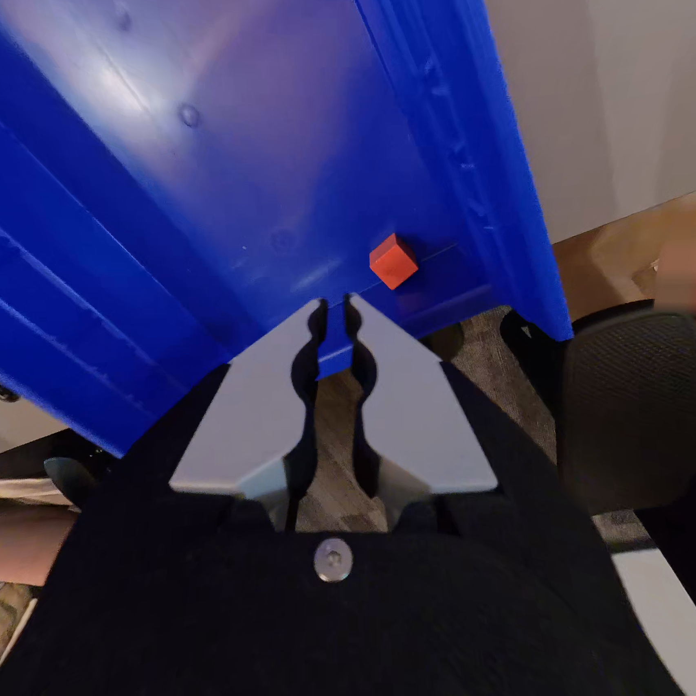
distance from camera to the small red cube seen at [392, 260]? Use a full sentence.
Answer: The small red cube seen at [392, 260] has a depth from the camera of 18.2 cm.
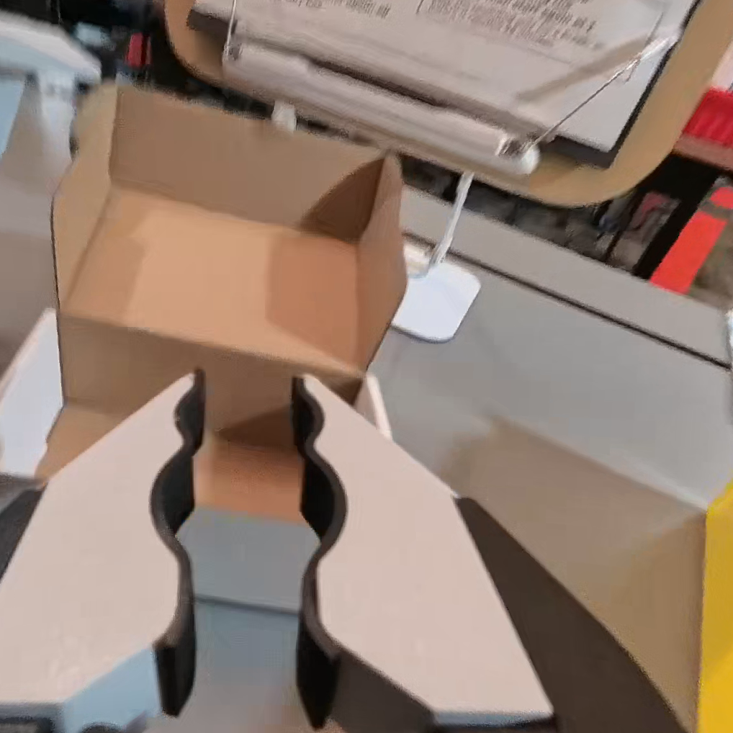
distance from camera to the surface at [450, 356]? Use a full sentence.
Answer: The surface at [450, 356] has a depth from the camera of 45.2 cm.
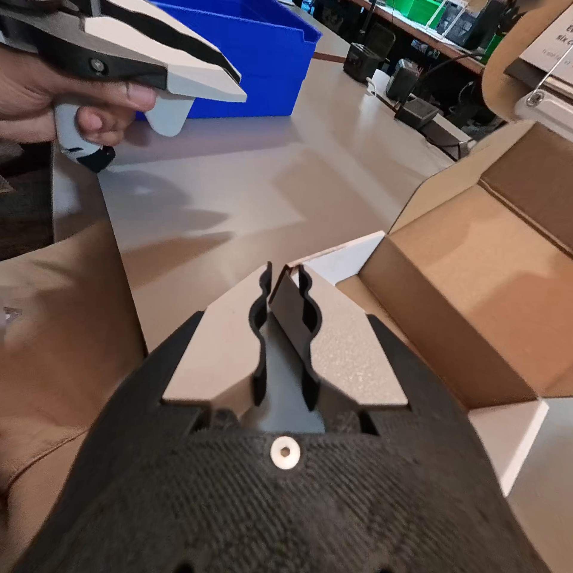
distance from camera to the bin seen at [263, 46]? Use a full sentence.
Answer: The bin seen at [263, 46] has a depth from the camera of 28.9 cm.
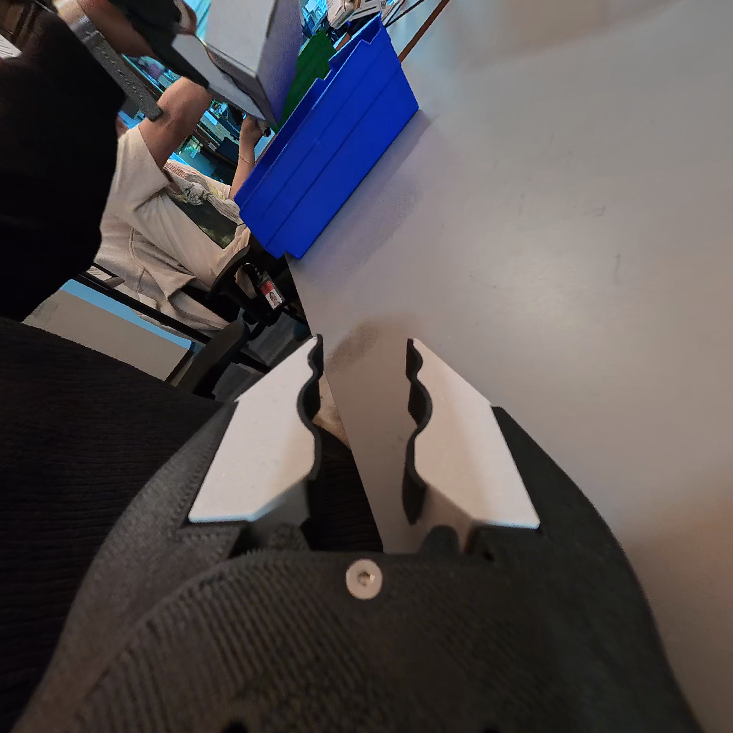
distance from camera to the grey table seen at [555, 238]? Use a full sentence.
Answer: The grey table seen at [555, 238] has a depth from the camera of 17.9 cm.
